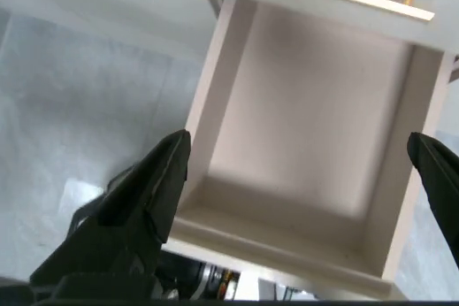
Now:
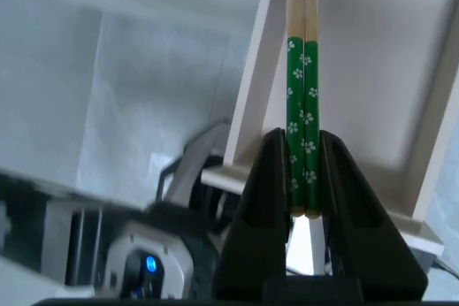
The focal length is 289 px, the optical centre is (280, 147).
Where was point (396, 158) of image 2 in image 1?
[357, 205]
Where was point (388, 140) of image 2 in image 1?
[348, 184]
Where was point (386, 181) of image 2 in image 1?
[346, 229]
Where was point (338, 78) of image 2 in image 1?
[296, 115]
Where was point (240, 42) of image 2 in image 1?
[185, 66]
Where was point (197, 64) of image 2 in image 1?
[131, 85]
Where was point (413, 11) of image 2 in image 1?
[375, 54]
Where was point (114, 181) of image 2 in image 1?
[6, 221]
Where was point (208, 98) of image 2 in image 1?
[142, 125]
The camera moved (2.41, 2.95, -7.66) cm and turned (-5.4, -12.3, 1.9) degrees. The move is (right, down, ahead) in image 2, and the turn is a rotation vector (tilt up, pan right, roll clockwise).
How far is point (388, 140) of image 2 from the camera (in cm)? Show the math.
Same point in image 1: (348, 184)
Lens distortion: small
Corrected for the turn = (348, 184) rotated by (5.4, 12.3, -1.9) degrees = (418, 155)
Shift in x = 418 - 388 = 30 px
Pixels from centre = 418 - 280 = 138 px
Depth = (focal length × move right - pixels from centre × move ahead) / shift = (289 × 2.41 - 138 × (-7.66)) / 30 = (696.49 - (-1057.08)) / 30 = 1753.57 / 30 = 58.5 cm
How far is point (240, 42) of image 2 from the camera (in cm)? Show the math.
Same point in image 1: (185, 66)
Lens distortion: small
Corrected for the turn = (185, 66) rotated by (5.4, 12.3, -1.9) degrees = (245, 42)
Shift in x = 245 - 240 = 5 px, too small to triangulate
Depth ≈ 101.7 cm
